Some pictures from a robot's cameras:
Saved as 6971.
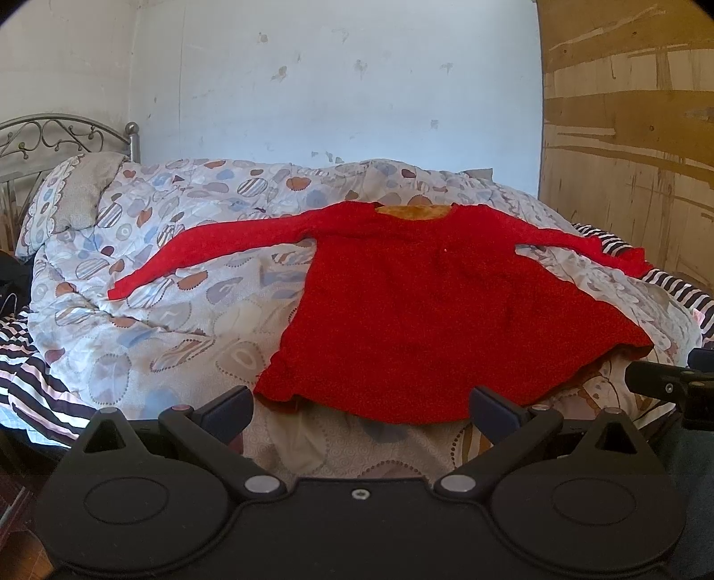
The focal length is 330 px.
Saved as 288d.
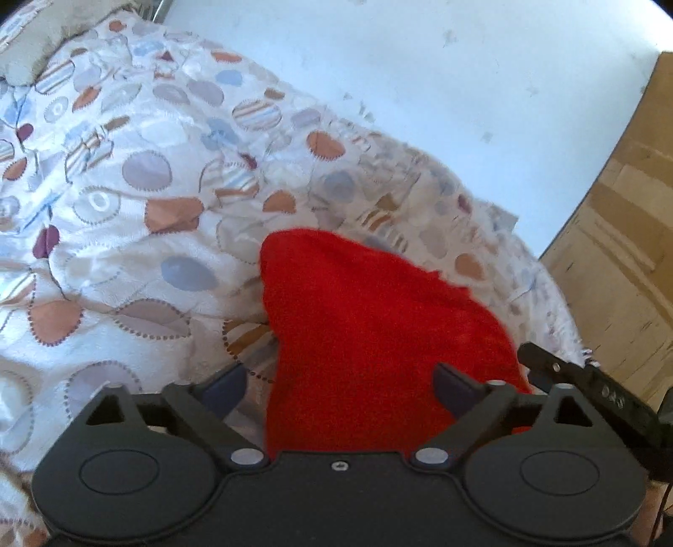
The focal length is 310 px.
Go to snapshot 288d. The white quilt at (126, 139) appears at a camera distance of 254 millimeters.
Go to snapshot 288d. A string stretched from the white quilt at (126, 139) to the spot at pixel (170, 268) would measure 181 millimeters.
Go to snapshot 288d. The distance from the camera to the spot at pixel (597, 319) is 872 millimeters.
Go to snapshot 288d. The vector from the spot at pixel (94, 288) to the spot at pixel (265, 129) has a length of 338 millimeters.
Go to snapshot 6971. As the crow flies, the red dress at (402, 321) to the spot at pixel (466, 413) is 125 millimeters.
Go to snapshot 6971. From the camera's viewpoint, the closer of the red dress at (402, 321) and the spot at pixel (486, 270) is the red dress at (402, 321).
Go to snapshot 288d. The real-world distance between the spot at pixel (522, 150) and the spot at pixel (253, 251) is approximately 1322 millimeters.
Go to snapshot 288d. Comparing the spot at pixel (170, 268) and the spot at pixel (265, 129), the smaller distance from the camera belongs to the spot at pixel (170, 268).
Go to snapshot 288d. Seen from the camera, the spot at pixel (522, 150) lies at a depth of 1105 millimeters.
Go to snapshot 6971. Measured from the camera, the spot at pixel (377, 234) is 552 millimeters away.
